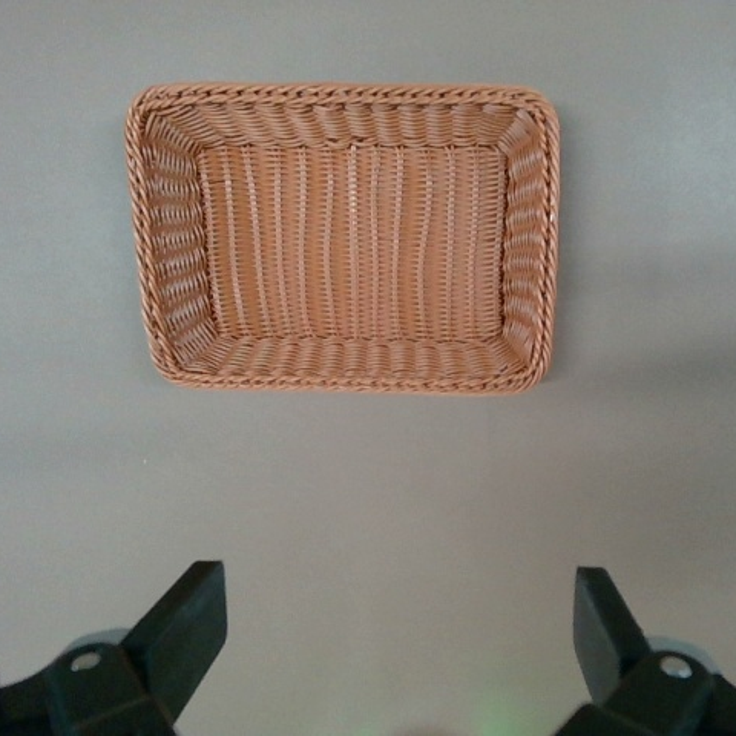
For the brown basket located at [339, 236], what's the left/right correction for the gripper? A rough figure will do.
Probably 0.08 meters left.
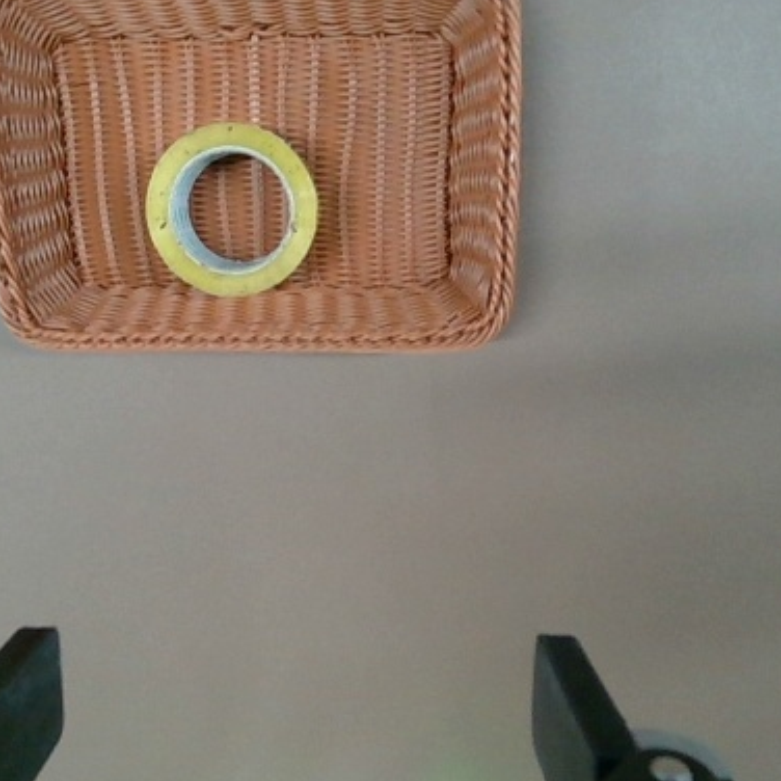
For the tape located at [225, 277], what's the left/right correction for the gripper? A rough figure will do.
Probably 0.07 meters left.
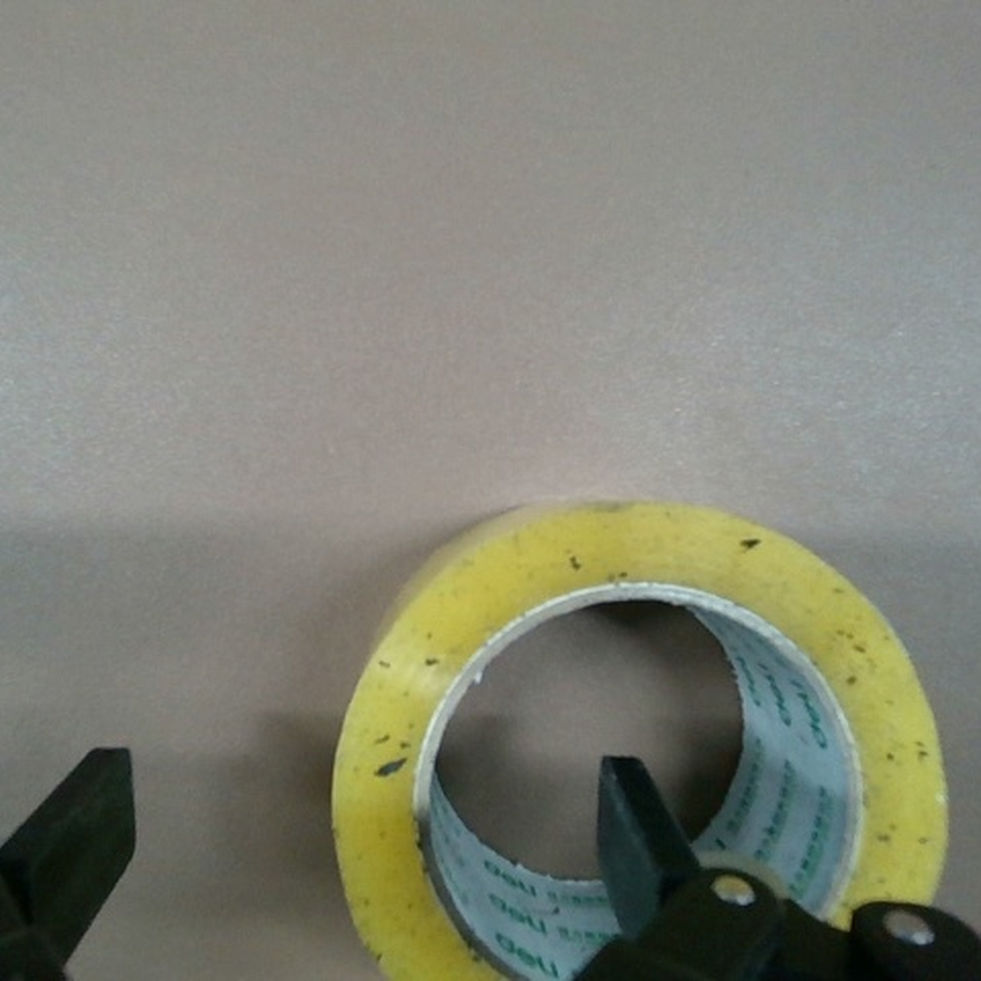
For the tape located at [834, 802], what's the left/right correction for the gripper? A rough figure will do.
Probably 0.09 meters right.
